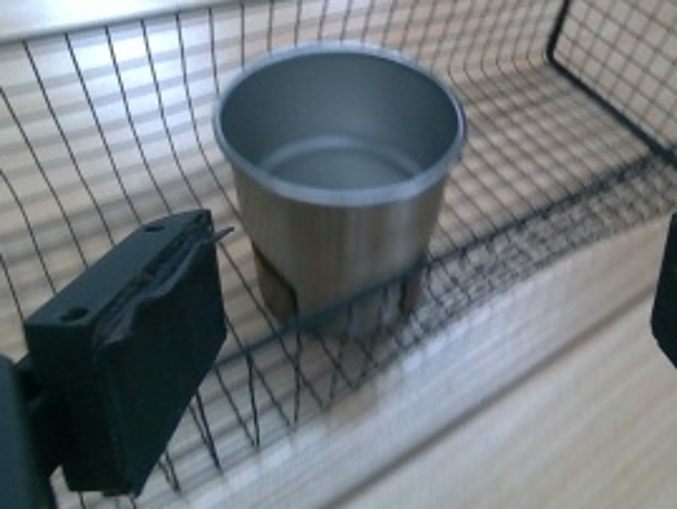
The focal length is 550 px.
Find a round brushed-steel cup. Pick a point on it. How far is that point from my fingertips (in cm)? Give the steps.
Where the fingertips would meet: at (454, 259), depth ≈ 11.2 cm
Round brushed-steel cup: at (341, 122), depth ≈ 21.1 cm
Ahead = object depth − fingertip depth = 21.1 − 11.2 = 9.9 cm
Right of the fingertips ≈ -3.5 cm
Down from the fingertips ≈ -5.1 cm
Straight-line distance = √(ahead² + right² + down²) = √(9.9² + (-3.5)² + (-5.1)²) = 11.7 cm
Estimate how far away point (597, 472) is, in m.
0.20
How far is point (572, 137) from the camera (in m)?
0.32
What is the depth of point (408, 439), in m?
0.20
